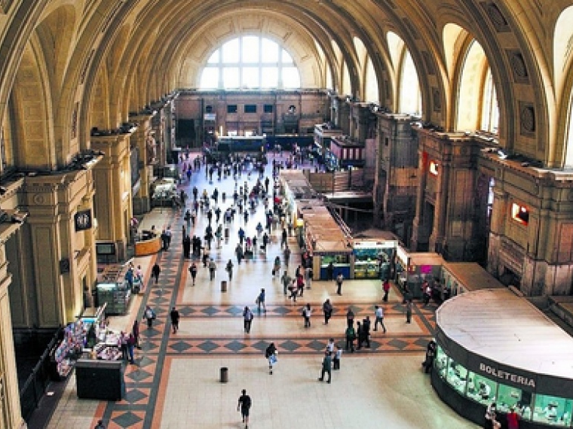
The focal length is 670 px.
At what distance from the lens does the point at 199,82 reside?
68261mm

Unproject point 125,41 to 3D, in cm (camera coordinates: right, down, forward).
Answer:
(-690, -742, 2895)

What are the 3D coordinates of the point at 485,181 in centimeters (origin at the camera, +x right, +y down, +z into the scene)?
(868, -143, 2927)

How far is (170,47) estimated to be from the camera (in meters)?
51.9

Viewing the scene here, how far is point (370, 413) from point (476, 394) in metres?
2.82

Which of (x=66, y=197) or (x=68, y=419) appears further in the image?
(x=66, y=197)

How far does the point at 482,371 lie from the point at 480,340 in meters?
1.23

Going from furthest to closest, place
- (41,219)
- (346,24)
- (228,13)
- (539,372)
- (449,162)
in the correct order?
(228,13), (346,24), (449,162), (41,219), (539,372)

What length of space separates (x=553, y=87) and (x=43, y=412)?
17.5 metres

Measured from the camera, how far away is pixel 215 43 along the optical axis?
6711 cm

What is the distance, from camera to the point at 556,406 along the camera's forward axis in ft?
54.3

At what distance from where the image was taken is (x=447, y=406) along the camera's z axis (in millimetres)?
18360

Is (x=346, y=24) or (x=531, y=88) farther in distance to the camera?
(x=346, y=24)

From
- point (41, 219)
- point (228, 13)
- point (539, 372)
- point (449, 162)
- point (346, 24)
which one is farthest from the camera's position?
point (228, 13)

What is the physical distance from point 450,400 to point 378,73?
25.1 m

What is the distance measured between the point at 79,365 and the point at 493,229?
15.5 m

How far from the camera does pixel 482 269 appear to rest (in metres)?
26.1

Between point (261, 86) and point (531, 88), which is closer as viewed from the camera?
point (531, 88)

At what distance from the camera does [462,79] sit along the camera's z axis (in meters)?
28.5

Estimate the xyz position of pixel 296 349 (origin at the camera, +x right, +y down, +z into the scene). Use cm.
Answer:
(33, 438, 2179)

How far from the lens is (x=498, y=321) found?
64.0ft

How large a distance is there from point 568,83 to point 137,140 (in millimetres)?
24987

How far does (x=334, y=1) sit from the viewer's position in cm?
3818
